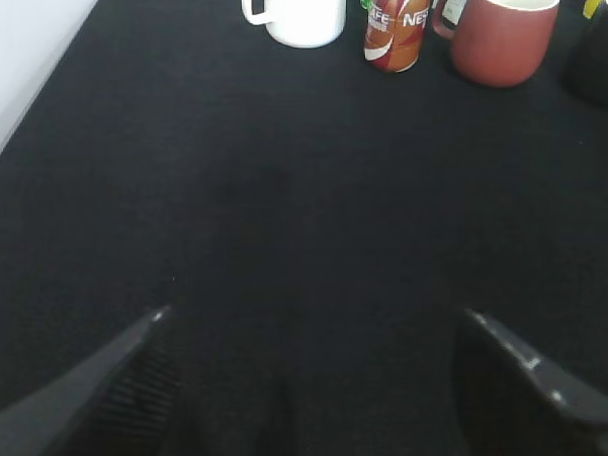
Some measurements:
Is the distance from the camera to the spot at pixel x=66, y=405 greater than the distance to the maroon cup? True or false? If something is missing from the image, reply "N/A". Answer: False.
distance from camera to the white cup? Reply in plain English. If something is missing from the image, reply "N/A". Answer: About 49.0 centimeters from the camera.
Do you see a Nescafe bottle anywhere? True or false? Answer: True.
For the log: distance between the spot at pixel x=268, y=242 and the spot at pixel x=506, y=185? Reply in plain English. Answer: It comes to 19.0 centimeters.
